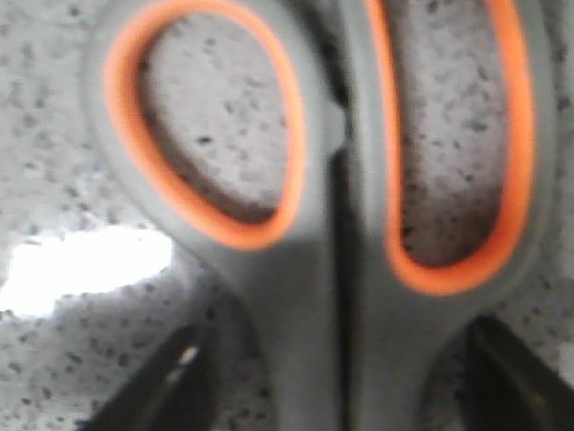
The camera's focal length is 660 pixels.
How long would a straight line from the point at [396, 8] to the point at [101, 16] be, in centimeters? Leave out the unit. 5.0
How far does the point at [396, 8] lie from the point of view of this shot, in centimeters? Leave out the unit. 11.6
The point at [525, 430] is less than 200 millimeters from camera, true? Yes
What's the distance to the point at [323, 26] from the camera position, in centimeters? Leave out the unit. 11.6
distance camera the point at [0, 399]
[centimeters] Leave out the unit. 13.1
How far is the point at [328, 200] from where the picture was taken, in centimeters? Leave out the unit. 11.2
